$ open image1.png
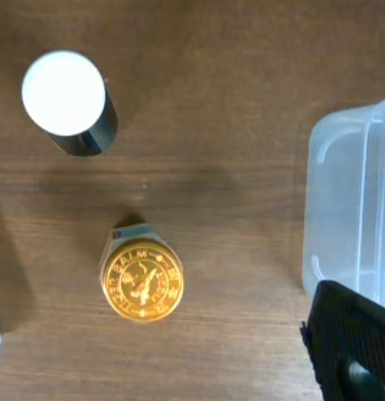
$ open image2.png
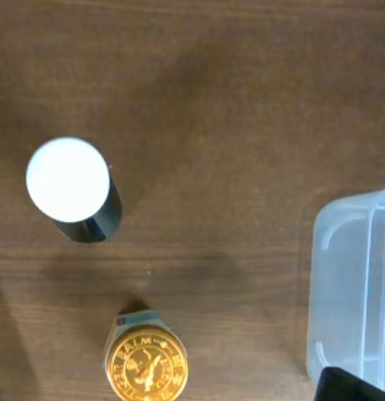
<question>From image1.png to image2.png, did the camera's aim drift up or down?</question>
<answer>Up.</answer>
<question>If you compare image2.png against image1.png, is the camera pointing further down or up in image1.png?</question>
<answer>Down.</answer>
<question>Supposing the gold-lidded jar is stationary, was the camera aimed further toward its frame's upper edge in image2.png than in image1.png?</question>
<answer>Yes.</answer>
